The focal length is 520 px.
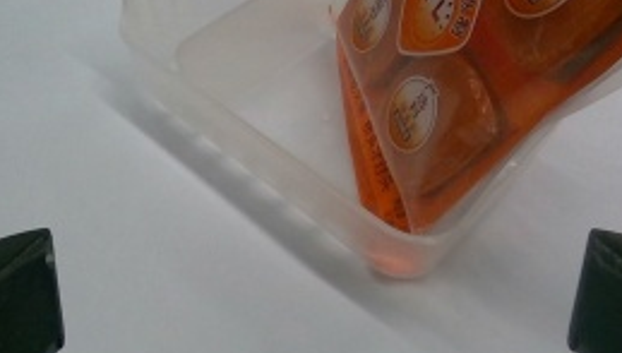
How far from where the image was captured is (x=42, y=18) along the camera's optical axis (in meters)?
0.389

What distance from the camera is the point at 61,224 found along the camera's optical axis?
0.276 meters

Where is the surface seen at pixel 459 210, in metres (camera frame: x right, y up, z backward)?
(0.064, -0.015, -0.233)

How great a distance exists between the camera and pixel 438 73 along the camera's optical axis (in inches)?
9.37

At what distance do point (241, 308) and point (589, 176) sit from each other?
20.7 cm

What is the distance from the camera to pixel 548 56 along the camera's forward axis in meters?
0.200

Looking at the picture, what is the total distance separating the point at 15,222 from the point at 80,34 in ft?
0.540

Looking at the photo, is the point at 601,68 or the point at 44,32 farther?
the point at 44,32

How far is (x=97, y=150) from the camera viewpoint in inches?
12.18

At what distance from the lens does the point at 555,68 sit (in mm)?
199

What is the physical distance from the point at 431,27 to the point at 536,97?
61 millimetres

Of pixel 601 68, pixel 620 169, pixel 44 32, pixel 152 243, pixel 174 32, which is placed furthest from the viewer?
pixel 44 32

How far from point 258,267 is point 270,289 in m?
0.014

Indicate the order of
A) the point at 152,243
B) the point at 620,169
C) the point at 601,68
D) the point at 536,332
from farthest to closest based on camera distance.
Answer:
the point at 620,169 > the point at 152,243 > the point at 536,332 > the point at 601,68

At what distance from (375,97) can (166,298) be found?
0.148 meters

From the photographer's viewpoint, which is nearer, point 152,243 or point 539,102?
point 539,102

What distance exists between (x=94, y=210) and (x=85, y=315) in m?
0.064

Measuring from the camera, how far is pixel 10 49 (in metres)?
0.367

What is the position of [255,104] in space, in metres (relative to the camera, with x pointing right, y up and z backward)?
(-0.035, 0.045, -0.331)

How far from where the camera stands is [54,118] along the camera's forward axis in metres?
0.326

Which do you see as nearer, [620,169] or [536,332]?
[536,332]

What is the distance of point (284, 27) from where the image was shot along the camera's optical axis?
1.074 ft

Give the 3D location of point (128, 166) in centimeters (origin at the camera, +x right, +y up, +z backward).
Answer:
(-10.8, 0.6, -30.2)
